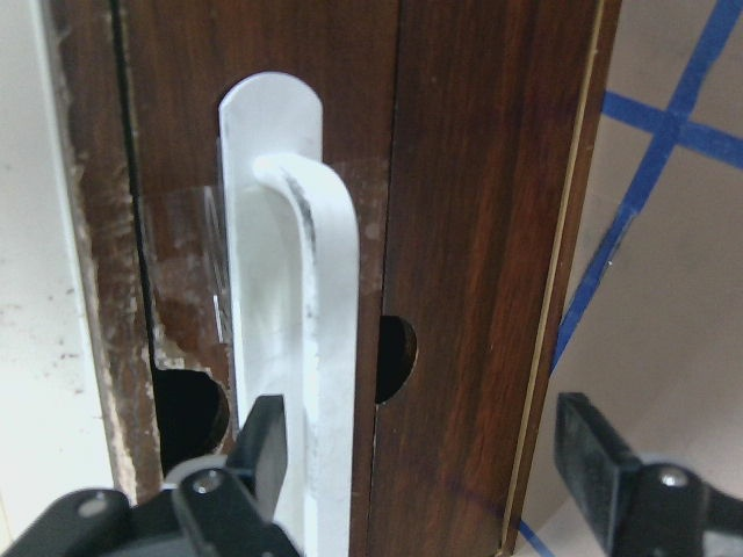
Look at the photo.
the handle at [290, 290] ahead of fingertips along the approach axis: 0.8 centimeters
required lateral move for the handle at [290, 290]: left
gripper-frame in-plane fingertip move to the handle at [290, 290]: 3.8 centimeters to the left and 3.3 centimeters up
